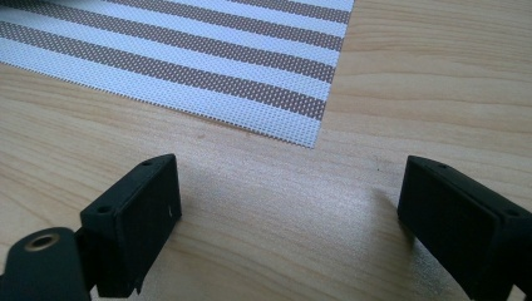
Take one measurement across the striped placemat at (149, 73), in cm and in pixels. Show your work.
Real size ≈ 14.3 cm
Opposite edges: (42, 73), (333, 73)
Apparent size = 333 - 42 = 291 px
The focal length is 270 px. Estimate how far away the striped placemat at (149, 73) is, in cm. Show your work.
Distance = focal length * real size / apparent size = 270 * 14.3 / 291 = 13.3 cm
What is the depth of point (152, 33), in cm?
14.7
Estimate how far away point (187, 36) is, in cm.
14.6
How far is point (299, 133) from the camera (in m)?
0.117
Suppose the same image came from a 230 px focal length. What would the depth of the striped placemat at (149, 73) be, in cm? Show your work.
Distance = focal length * real size / apparent size = 230 * 14.3 / 291 = 11.3 cm
